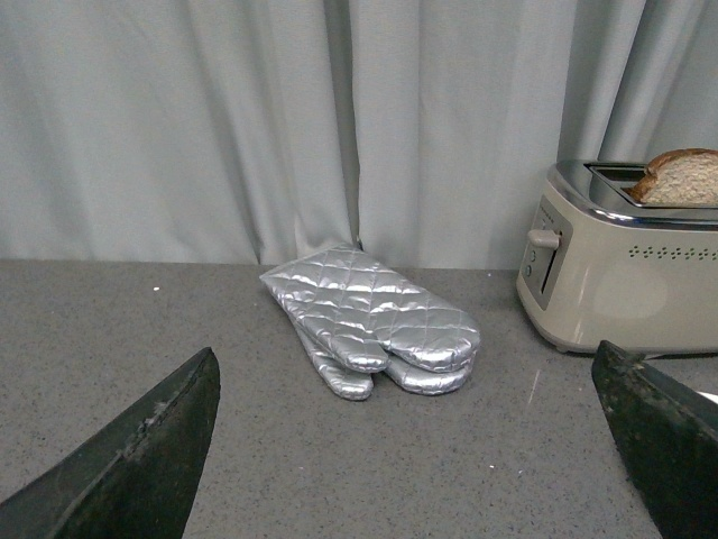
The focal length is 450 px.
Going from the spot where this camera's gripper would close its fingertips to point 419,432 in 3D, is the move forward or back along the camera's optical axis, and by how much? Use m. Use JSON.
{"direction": "forward", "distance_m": 0.326}

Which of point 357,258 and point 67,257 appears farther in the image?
point 67,257

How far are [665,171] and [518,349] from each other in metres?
0.24

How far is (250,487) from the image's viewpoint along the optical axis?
375 millimetres

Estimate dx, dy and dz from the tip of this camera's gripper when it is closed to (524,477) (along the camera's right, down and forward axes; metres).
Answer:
(0.135, 0.158, 0.288)

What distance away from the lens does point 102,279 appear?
0.63 metres

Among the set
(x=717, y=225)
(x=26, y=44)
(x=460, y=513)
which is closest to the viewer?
(x=460, y=513)

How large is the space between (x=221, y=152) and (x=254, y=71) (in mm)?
111

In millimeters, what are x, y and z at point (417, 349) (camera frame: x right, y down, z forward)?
(62, 77, 467)

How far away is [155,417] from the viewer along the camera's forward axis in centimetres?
7.4

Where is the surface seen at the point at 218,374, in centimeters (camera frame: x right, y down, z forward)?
(-3.1, 2.2, 9.9)

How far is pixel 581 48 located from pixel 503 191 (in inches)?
7.38

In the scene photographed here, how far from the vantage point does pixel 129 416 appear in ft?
0.24

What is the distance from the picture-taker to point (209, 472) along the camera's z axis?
386 mm

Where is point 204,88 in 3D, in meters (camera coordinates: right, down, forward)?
(-0.188, -0.230, 0.545)

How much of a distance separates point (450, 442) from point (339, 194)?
1.147ft

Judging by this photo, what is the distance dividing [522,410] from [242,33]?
1.705 ft

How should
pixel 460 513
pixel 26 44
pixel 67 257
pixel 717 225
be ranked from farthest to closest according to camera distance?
1. pixel 67 257
2. pixel 26 44
3. pixel 717 225
4. pixel 460 513

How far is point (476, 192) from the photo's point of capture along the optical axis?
0.61 m

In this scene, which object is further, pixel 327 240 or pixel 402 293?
pixel 327 240

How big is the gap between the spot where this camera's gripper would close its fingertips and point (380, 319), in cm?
42.3

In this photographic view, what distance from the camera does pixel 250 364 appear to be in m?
0.50

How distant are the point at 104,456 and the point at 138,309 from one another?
1.867 ft

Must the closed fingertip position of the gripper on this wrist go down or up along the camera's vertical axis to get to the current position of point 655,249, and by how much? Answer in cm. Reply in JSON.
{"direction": "up", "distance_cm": 4.4}

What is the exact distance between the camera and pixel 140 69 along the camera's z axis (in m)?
0.53

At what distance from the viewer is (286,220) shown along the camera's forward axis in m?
0.66
